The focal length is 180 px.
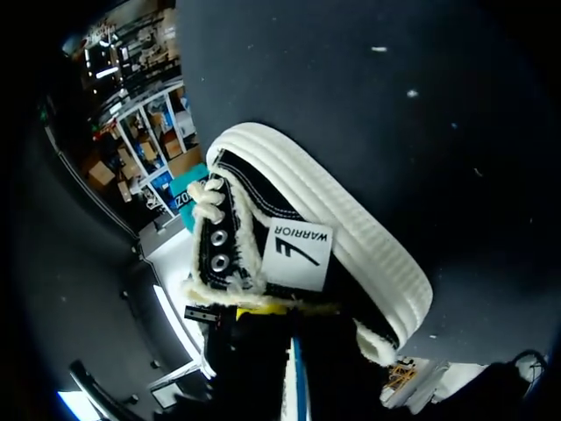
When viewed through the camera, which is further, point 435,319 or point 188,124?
point 188,124

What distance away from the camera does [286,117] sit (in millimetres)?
115

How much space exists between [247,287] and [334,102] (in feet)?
0.35

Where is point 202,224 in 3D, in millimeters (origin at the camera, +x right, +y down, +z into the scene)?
(-62, 1, 117)

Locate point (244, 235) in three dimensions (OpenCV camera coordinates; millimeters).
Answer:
(-28, 7, 108)

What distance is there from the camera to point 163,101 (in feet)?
4.95

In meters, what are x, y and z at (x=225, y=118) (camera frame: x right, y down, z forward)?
(-0.086, -0.136, 0.199)

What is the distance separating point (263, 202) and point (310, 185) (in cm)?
3.2

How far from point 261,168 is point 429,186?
0.10 meters

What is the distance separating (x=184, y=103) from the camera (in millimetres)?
1653

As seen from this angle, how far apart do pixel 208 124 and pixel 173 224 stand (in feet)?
13.09

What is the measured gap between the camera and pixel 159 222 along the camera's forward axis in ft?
10.66

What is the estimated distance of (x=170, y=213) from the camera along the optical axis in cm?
315.6

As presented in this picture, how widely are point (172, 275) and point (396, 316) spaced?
413.9 cm

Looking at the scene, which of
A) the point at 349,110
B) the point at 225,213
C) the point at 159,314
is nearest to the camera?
the point at 349,110

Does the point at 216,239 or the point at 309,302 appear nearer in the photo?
the point at 309,302

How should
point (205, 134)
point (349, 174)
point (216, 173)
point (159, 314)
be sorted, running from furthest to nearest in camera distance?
point (159, 314) → point (205, 134) → point (216, 173) → point (349, 174)

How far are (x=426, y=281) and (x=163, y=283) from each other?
13.867 ft

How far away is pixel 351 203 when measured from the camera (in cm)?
10.7

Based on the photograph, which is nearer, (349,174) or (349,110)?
(349,110)

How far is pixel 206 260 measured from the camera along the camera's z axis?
9.9cm

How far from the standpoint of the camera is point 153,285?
108.68 inches

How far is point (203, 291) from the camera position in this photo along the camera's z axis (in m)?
0.09
